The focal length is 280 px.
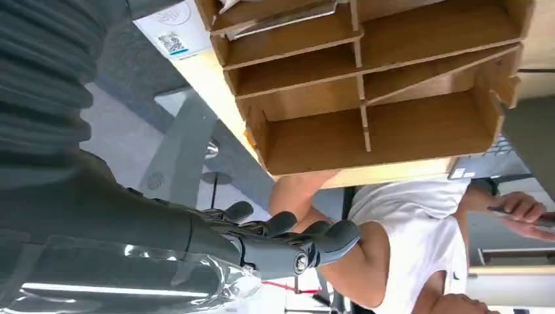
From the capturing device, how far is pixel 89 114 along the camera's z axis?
1632 mm

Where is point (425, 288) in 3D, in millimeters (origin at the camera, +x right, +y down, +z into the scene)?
(356, 314, 677)

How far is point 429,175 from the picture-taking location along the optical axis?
23.14 inches

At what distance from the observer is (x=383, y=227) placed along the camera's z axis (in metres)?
0.688

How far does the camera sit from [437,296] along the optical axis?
676 mm

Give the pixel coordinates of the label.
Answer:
(171, 29)

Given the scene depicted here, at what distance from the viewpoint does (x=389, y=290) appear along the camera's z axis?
0.647 m

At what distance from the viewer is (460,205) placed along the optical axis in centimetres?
77.6

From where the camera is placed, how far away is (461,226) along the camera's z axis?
774mm

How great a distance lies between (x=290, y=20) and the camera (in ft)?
0.573
